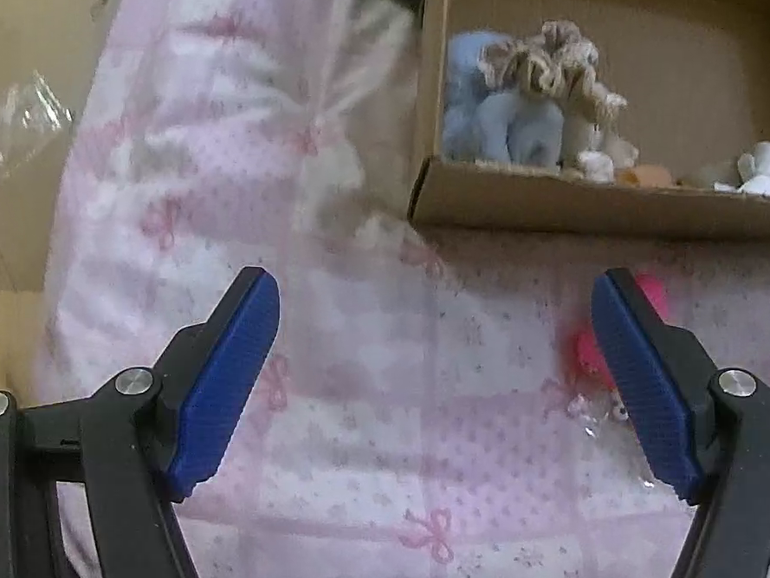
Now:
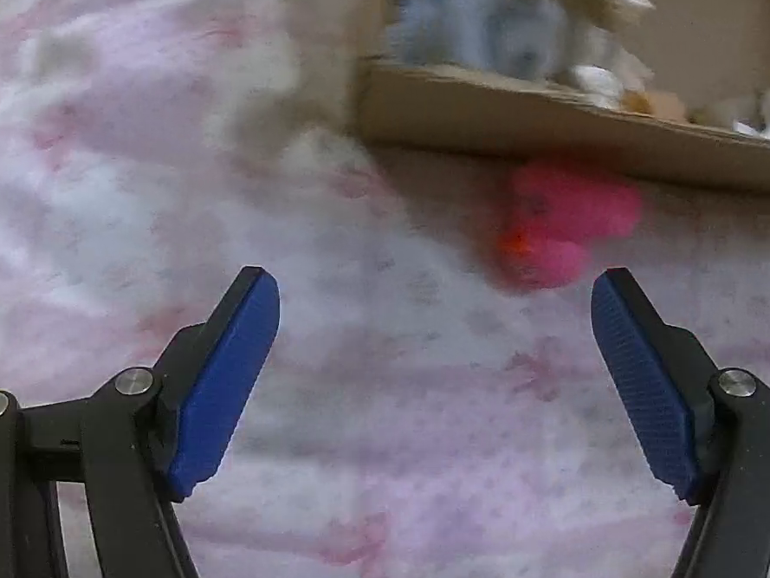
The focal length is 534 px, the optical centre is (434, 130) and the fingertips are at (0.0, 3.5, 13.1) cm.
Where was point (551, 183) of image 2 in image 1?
[565, 246]
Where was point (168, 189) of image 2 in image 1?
[265, 264]
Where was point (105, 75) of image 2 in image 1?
[203, 177]
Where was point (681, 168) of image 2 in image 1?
[671, 225]
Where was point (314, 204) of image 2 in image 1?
[383, 272]
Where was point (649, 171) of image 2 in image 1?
[644, 230]
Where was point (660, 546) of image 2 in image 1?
[675, 537]
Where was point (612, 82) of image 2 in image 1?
[608, 162]
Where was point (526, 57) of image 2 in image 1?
[537, 150]
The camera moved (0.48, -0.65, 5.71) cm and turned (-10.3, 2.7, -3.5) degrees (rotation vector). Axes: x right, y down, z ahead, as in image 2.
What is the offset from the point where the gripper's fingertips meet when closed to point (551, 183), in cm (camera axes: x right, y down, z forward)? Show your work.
Same point in image 1: (565, 246)
Lens distortion: too large to triangulate
Depth: about 16.6 cm
Right of the camera = (x - centre x) * depth / focal length = (551 - 434) * 16.6 / 534 = 3.6 cm
Down from the camera = (y - centre y) * depth / focal length = (183 - 130) * 16.6 / 534 = 1.6 cm
Offset = (right, down, depth) - fingertips = (3.6, 1.6, 16.6) - (0.0, 3.5, 13.1) = (3.6, -1.9, 3.5) cm
Would the fingertips close on that exact spot? no
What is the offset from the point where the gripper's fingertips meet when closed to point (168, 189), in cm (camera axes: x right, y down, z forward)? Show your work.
Same point in image 1: (265, 264)
Lens distortion: too large to triangulate
Depth: about 16.9 cm
Right of the camera: about -9.3 cm
Down from the camera: about 2.0 cm
Offset = (right, down, depth) - fingertips = (-9.3, 2.0, 16.9) - (0.0, 3.5, 13.1) = (-9.3, -1.5, 3.8) cm
Would the fingertips close on that exact spot? no
